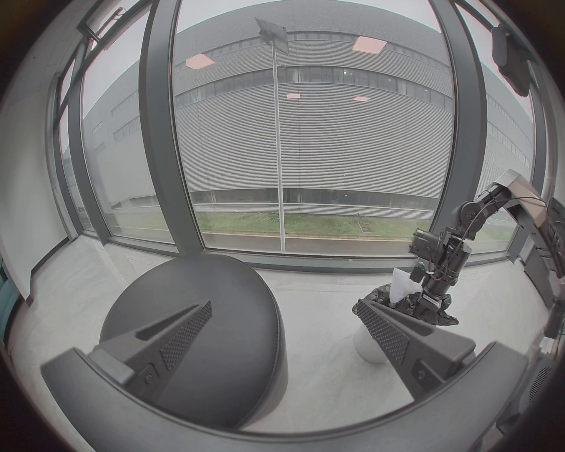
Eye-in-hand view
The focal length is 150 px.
1. Estimate the distance between the camera and the surface at <267, 202>.
765 millimeters
2. What's the depth of the surface at <249, 113> in this frame?
567 millimeters
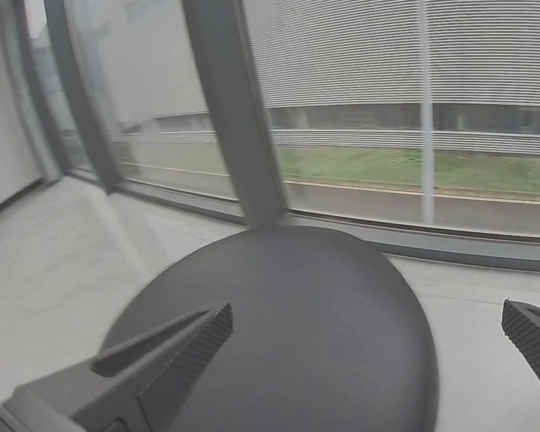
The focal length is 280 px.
3. Estimate the distance between the camera and the surface at <368, 171>.
803 millimeters
4. What's the depth of the surface at <378, 52> in this frame?
583 millimeters
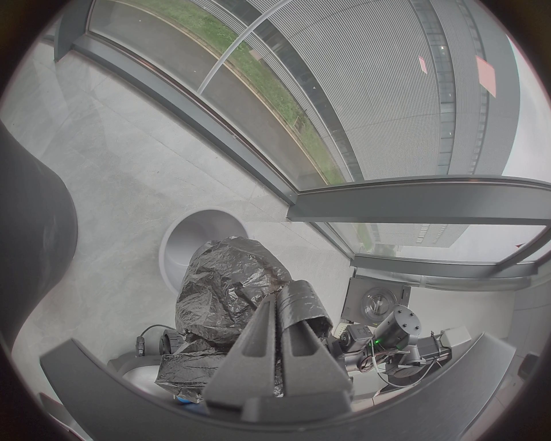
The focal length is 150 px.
5. Estimate the distance between the camera and the surface at <272, 204>.
785 millimeters
6. What's the depth of the surface at <321, 294> in this frame?
1247 millimeters
